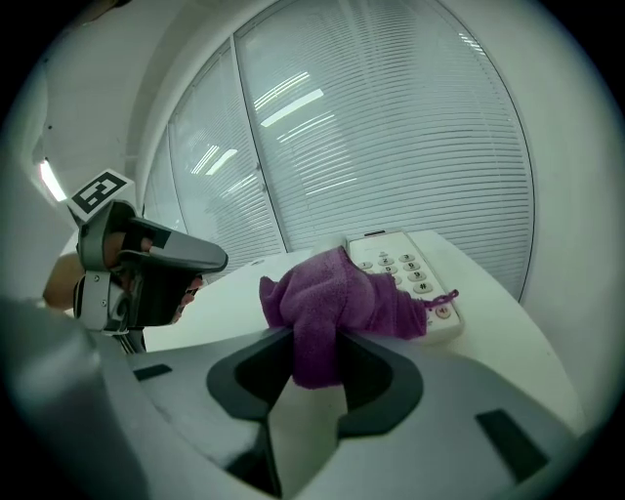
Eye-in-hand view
Tell me how far into the scene the purple cloth at x=336, y=298 sits, measured from the camera. Give it in millimetres. Answer: 99 millimeters or so.
Depth of the surface at x=328, y=123 from the viewer? Give it in millimetres. Answer: It's roughly 450 millimeters from the lens.
Depth reading at the surface at x=417, y=176? Give it in millimetres. Answer: About 402 millimeters from the camera.
What's the camera depth reading for the surface at x=229, y=237? Give it in millimetres. Answer: About 890 millimeters.
Say the depth of the surface at x=328, y=128. Give it in millimetres. Answer: Its depth is about 459 millimeters.
